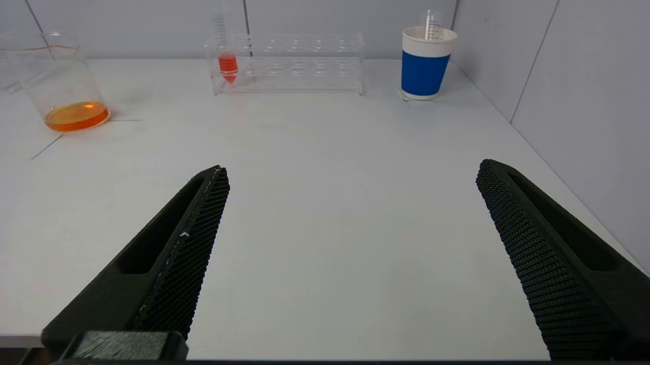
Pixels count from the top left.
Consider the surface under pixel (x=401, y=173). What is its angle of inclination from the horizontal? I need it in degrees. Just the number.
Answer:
0
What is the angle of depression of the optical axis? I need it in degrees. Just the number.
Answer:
38
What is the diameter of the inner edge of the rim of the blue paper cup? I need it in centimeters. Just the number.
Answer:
6.8
